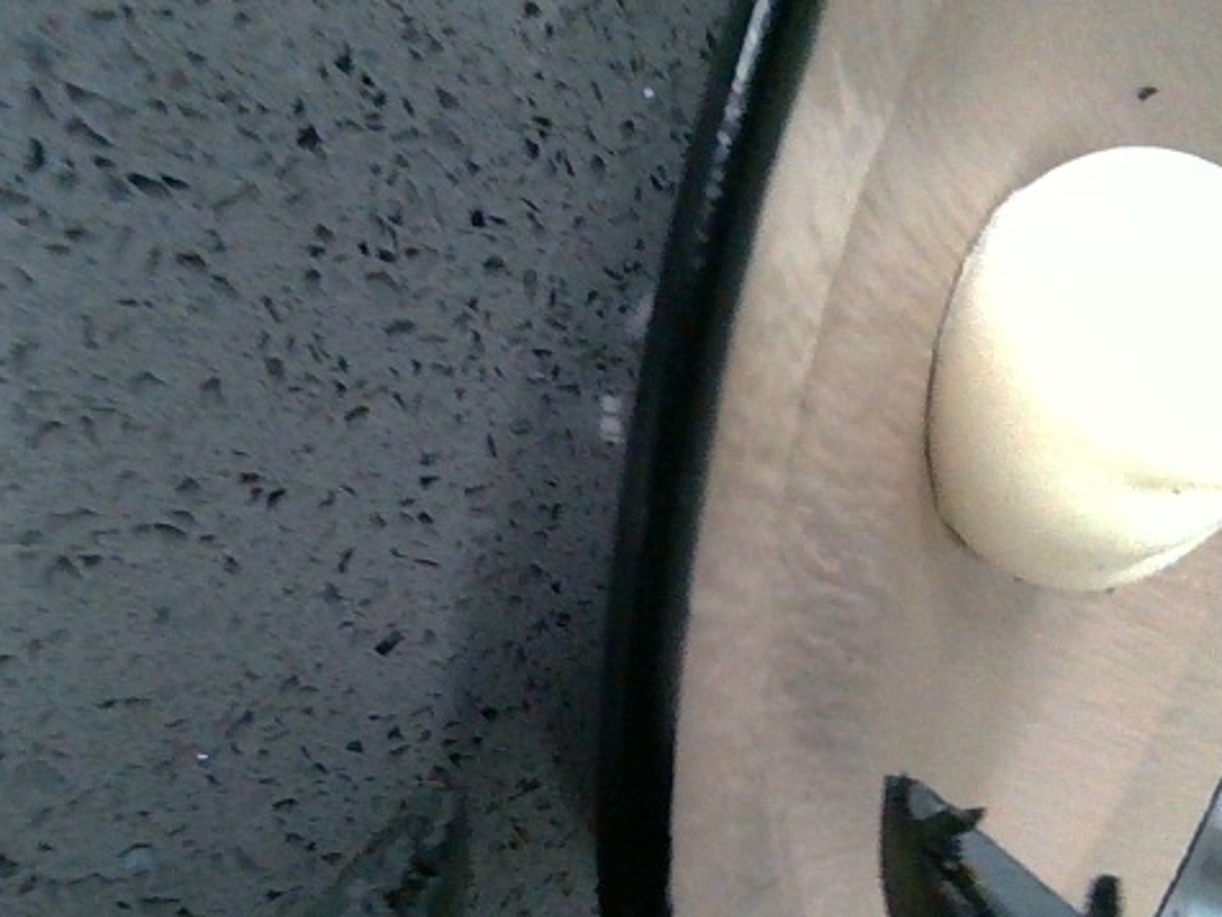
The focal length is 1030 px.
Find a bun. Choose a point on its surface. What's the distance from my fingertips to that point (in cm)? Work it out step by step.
Where the fingertips would meet: at (653, 807), depth ≈ 10.0 cm
Bun: at (1128, 376), depth ≈ 11.6 cm
Ahead = object depth - fingertip depth = 11.6 - 10.0 = 1.6 cm
Right of the fingertips ≈ 5.5 cm
Down from the fingertips ≈ -4.5 cm
Distance = √(ahead² + right² + down²) = √(1.6² + 5.5² + (-4.5)²) = 7.3 cm
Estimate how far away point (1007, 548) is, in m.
0.14
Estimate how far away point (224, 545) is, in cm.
9.4
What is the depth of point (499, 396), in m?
0.11
